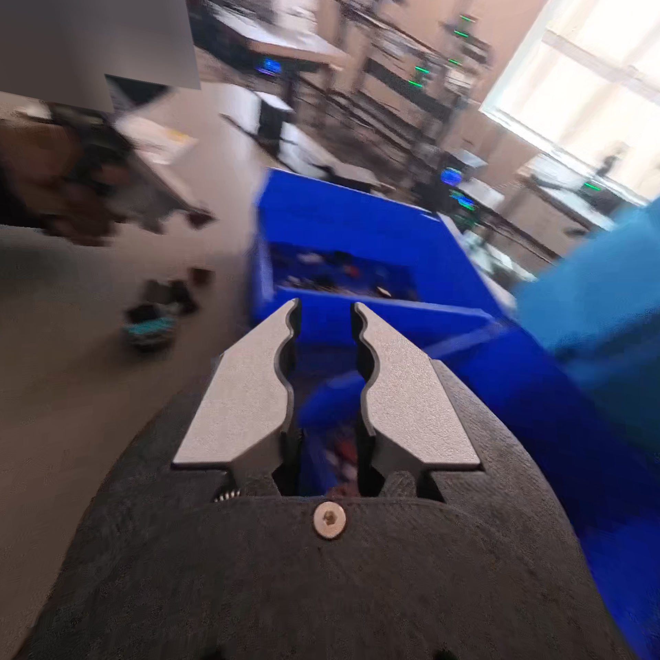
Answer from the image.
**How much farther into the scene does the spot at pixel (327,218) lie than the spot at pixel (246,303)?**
7.2 cm

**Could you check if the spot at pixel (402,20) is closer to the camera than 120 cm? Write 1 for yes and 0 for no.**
0

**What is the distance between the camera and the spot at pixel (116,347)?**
26.6 cm

